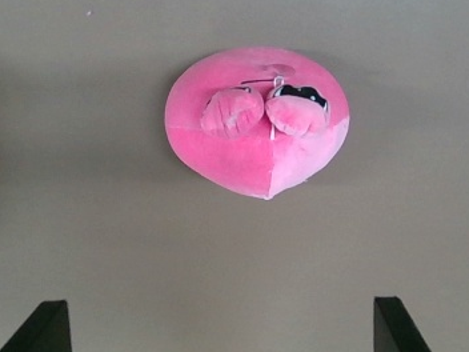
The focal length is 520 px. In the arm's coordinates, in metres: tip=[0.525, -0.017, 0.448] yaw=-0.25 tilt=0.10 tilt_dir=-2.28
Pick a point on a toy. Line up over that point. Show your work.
Toy: at (255, 115)
Spot straight below the gripper: (254, 125)
Gap right in the image ≈ 0.002 m
Gap up in the image ≈ 0.010 m
Image right, in the arm's axes = (cos(yaw), sin(yaw)) = (cos(-0.25), sin(-0.25)) = (0.969, -0.247)
Image up, in the arm's axes = (-sin(yaw), cos(yaw)) = (0.247, 0.969)
Move = gap right * image right + gap up * image up = 0.002 * (0.969, -0.247) + 0.010 * (0.247, 0.969) = (0.004, 0.009) m
Target = tip + move = (0.525, -0.017) + (0.004, 0.009) = (0.529, -0.008) m
Length of the move = sqrt(0.004^2 + 0.009^2) = 0.010 m
Lined up to begin with (within 0.02 m)? 0.010 < 0.02, so yes
